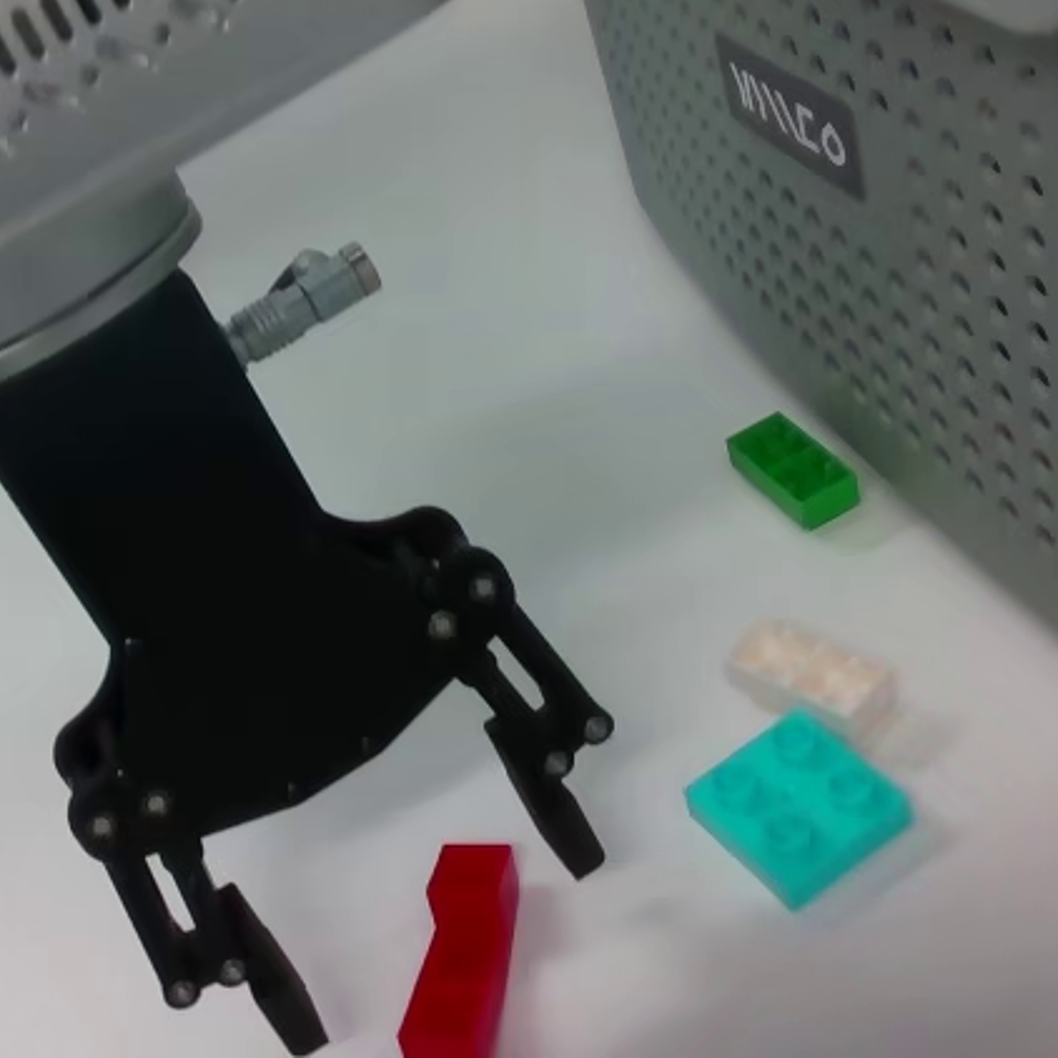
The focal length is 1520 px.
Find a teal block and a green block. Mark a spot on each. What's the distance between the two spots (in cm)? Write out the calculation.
Teal block: pixel (796, 803), depth: about 30.7 cm
Green block: pixel (790, 470), depth: about 36.9 cm
Offset across the image: about 6.9 cm
Depth offset = 36.9 - 30.7 = 6.2 cm
Straight-line distance = sqrt(offset across the image^2 + depth offset^2) = sqrt(6.9^2 + 6.2^2) = 9.3 cm
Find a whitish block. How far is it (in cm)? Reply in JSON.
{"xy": [816, 668], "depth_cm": 32.9}
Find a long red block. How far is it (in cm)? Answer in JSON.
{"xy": [462, 953], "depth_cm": 30.5}
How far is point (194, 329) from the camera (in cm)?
21.3
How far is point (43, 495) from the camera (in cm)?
21.9
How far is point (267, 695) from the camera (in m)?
0.242
